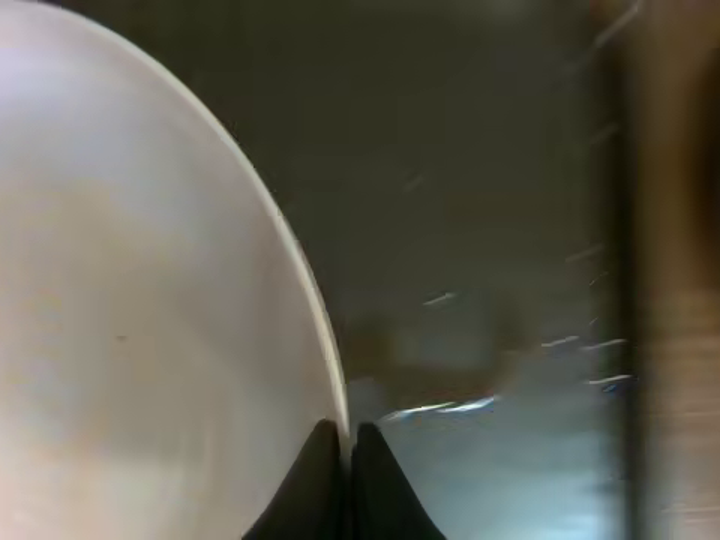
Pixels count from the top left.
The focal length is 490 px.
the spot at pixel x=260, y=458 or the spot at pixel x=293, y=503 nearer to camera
The spot at pixel x=293, y=503
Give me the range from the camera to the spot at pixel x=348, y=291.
~19.5 cm
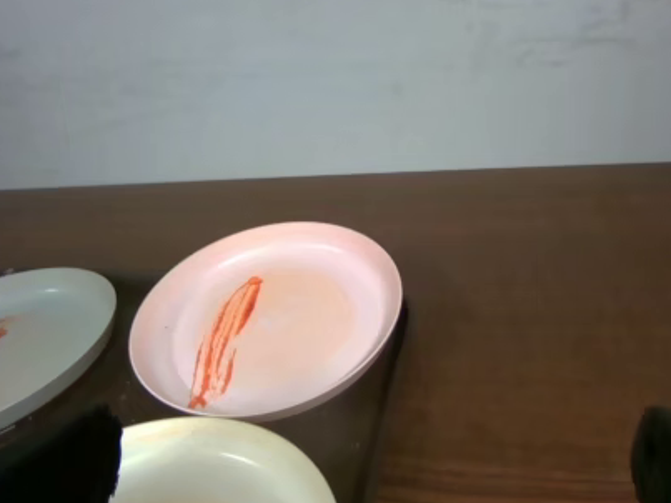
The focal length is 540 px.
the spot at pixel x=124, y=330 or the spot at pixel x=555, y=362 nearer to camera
The spot at pixel x=555, y=362
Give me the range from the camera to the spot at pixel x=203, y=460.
~29.1 cm
